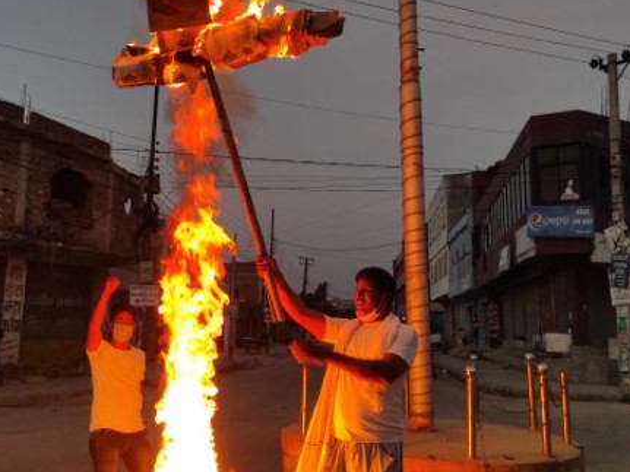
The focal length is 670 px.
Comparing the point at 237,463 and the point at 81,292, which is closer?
the point at 237,463

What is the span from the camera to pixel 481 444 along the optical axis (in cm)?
551

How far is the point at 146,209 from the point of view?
74.0 feet

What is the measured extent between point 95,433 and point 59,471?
12.6ft

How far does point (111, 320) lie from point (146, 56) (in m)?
2.33

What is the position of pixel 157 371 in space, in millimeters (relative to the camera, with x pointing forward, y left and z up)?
(26826, 6411, -5508)

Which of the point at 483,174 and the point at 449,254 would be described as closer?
the point at 483,174

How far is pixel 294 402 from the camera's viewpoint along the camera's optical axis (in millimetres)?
17304

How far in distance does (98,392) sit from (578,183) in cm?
2592

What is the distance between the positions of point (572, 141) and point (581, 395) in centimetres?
1290

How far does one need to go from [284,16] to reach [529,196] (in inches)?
1040

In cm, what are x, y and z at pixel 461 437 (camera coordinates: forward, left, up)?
(637, -134, -186)

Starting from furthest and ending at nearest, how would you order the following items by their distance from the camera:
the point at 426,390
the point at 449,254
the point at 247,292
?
1. the point at 247,292
2. the point at 449,254
3. the point at 426,390

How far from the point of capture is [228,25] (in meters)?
4.32

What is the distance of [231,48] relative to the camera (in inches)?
169

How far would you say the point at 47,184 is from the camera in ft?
74.4

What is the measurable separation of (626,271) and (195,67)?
15.7 meters

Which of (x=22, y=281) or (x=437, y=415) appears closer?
(x=437, y=415)

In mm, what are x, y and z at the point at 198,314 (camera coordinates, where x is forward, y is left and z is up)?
(5109, 904, -608)

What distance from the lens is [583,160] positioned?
28.0 m

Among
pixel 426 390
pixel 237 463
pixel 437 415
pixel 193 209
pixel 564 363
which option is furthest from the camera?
pixel 564 363

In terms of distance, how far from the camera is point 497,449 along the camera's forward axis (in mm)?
5627

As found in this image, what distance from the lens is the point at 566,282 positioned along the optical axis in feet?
93.8
